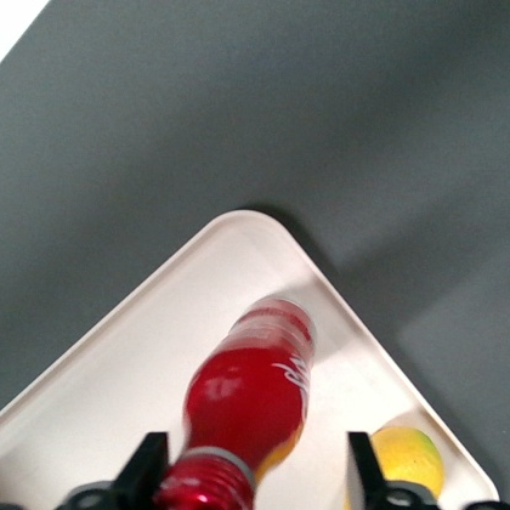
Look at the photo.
the tray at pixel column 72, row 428 offset from gripper (L/R) (inches; count right as positive) ... -5.6
fingertip offset to the bottle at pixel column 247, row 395 (inches; use signs: + is right and down and forward) ... -0.1, -0.6, 0.5
end effector to the tray axial (inches) ... 6.8
